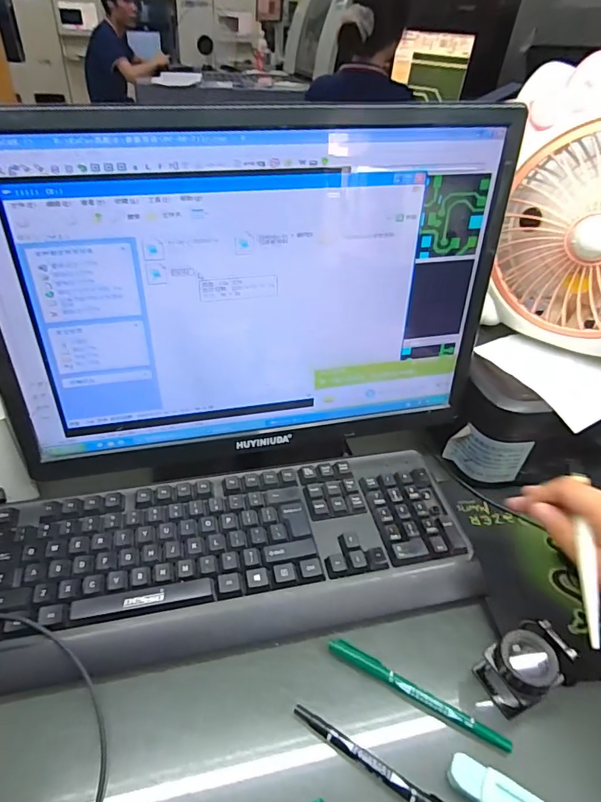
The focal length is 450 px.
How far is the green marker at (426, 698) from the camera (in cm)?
34.6
